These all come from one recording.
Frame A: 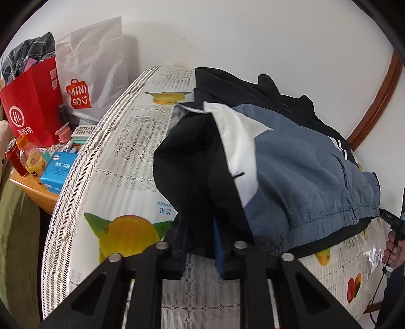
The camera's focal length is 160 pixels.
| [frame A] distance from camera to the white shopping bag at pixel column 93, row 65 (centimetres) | 24.3 |
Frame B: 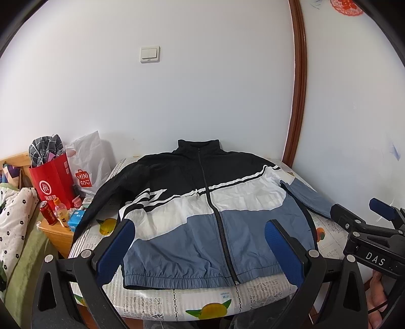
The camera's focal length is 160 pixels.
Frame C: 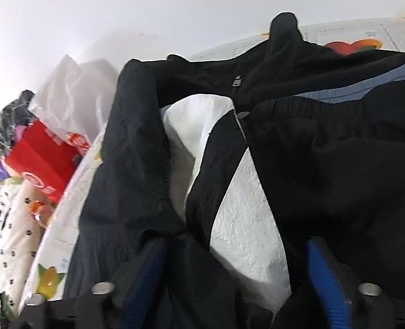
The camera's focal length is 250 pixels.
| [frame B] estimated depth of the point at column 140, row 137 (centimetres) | 70.6 |
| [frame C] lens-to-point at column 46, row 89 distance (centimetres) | 46.0 |
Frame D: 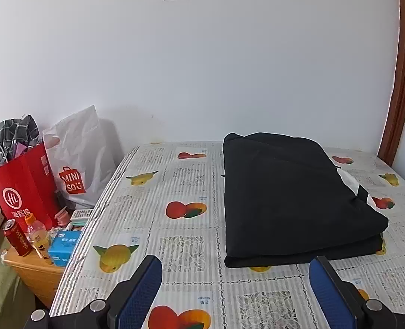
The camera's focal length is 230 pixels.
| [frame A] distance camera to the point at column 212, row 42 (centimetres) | 31.0 |
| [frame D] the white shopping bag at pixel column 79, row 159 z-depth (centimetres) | 63.0 |
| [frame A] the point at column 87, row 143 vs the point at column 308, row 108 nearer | point at column 87, row 143 |
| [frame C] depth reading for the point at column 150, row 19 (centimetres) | 38.4 |
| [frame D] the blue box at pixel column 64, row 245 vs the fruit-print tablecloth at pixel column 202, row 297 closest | fruit-print tablecloth |
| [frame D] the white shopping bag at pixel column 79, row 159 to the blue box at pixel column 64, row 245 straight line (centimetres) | 25.6 |
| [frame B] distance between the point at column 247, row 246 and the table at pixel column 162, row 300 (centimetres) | 21.4 |
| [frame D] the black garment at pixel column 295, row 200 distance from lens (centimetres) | 36.5 |
